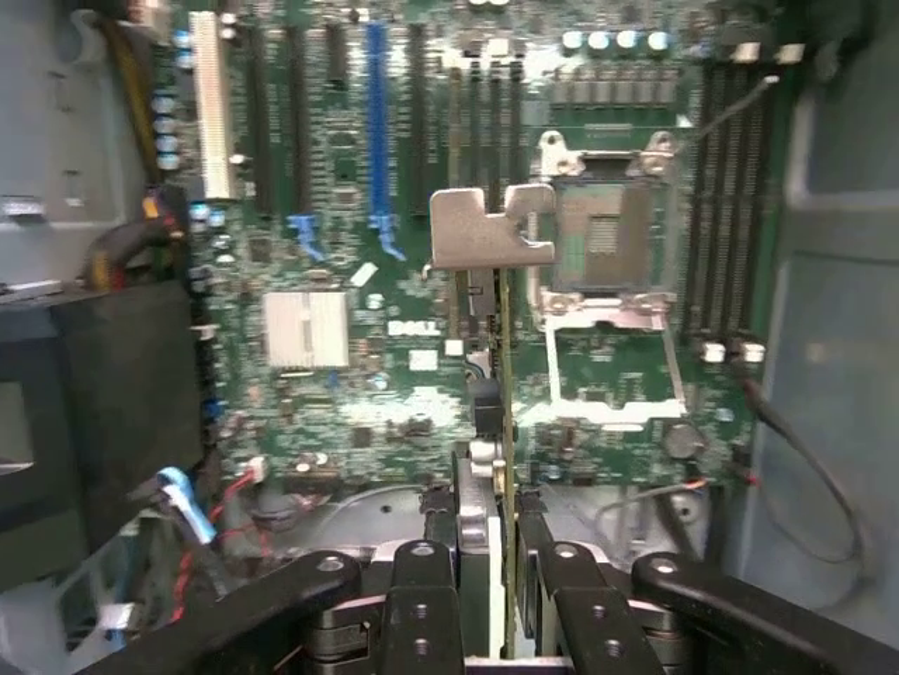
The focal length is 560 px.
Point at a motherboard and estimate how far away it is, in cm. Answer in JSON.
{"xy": [339, 137], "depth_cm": 28.3}
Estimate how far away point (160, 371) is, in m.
0.256
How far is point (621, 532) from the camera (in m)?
0.347
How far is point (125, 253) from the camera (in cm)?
23.3
